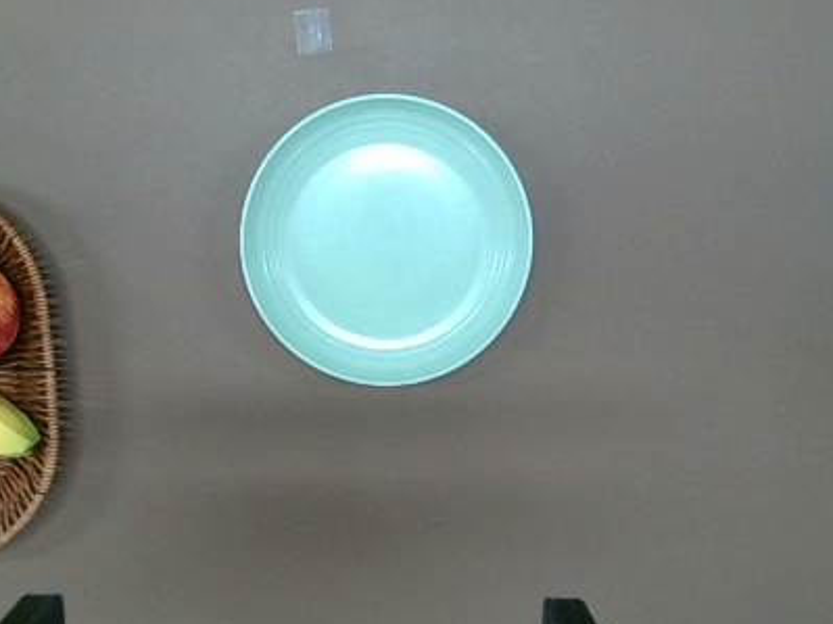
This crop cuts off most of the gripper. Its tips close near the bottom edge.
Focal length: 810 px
Query: Which way is the mint-green plate seen at 385,226 from the hand, and how far along each of the hand's axes? Use a full sentence.
Result: The arm brings its fingertips to the mint-green plate seen at 385,226 by translating the gripper 1.1 in right, 3.3 in up and 16.2 in forward.
